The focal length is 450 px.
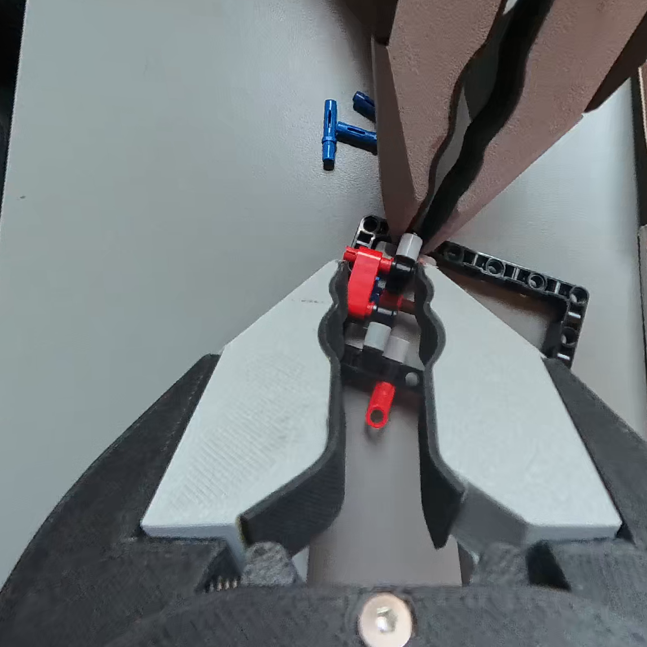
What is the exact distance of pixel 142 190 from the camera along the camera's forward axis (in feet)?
0.59

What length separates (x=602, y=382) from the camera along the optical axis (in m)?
0.16

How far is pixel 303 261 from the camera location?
0.570 feet

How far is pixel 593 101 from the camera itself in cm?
11.4

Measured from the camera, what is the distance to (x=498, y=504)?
64 millimetres

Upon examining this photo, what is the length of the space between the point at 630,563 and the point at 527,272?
0.395 feet

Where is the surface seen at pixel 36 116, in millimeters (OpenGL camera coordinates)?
(-107, 79, -187)

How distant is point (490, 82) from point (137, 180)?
0.435ft

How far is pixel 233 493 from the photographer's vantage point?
71 mm

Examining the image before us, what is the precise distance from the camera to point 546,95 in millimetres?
113

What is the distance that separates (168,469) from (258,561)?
0.90 inches

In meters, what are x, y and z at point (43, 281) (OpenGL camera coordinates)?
(-0.100, 0.016, -0.182)

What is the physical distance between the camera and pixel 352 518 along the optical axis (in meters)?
0.17
